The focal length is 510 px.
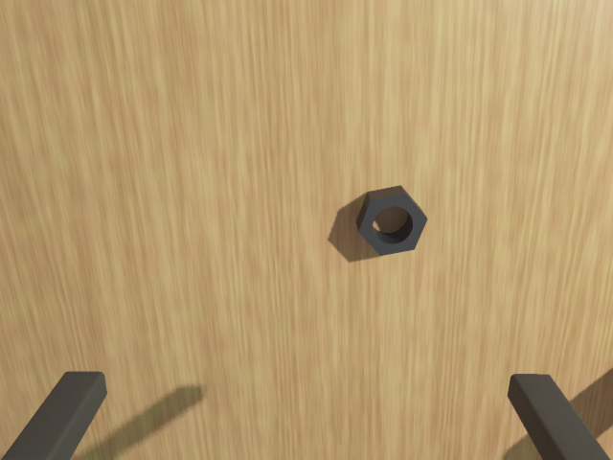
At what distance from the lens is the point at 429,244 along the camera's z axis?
9.13 inches

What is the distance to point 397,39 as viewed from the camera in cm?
20.2

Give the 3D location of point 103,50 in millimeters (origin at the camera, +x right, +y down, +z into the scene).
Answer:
(-82, -72, 205)

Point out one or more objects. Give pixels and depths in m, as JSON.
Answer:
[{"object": "nut", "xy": [398, 237], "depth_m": 0.222}]

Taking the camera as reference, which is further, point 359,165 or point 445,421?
point 445,421

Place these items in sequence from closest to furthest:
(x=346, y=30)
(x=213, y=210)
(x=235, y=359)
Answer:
(x=346, y=30), (x=213, y=210), (x=235, y=359)

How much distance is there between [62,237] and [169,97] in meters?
0.083

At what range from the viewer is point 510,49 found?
0.665 feet

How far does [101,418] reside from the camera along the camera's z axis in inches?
10.55

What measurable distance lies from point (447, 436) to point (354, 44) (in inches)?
8.00

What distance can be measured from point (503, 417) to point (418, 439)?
46 millimetres

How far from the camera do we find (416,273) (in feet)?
0.777

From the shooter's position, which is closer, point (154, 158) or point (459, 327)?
point (154, 158)

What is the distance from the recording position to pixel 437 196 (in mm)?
224

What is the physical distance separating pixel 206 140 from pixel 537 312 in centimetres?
17.4

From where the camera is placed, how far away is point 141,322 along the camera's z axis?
0.248 meters

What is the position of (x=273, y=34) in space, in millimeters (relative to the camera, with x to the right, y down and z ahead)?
(-13, -78, 202)

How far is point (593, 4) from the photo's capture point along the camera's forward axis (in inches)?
7.74
